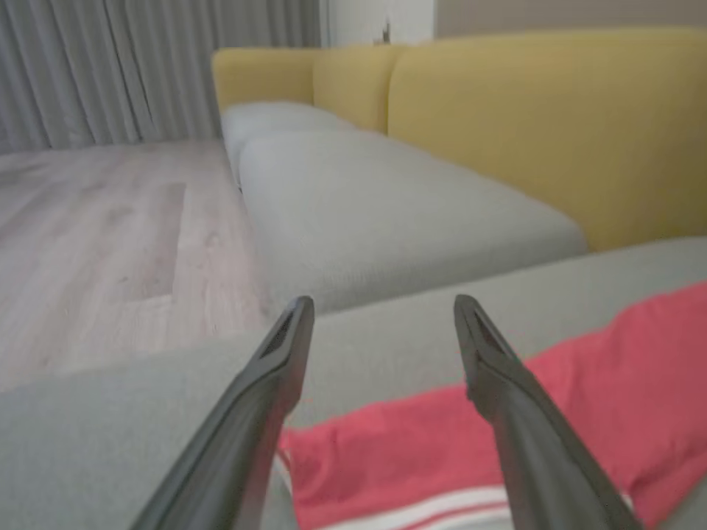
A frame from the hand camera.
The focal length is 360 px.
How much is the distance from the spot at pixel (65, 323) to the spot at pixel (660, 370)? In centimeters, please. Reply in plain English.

From the spot at pixel (65, 323) to the spot at pixel (660, 370) it is 121.2cm.

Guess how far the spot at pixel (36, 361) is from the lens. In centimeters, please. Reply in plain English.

In this image, the depth of the spot at pixel (36, 361) is roughly 83.4cm.

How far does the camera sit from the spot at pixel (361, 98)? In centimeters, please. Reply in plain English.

The camera depth at the spot at pixel (361, 98) is 168.9cm.

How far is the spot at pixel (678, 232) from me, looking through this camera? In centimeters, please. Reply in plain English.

The camera's distance to the spot at pixel (678, 232) comes out to 64.4cm.

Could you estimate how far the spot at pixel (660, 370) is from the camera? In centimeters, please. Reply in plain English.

By my estimate, the spot at pixel (660, 370) is 24.2cm from the camera.

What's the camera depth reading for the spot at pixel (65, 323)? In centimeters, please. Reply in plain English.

The camera's distance to the spot at pixel (65, 323) comes out to 96.0cm.

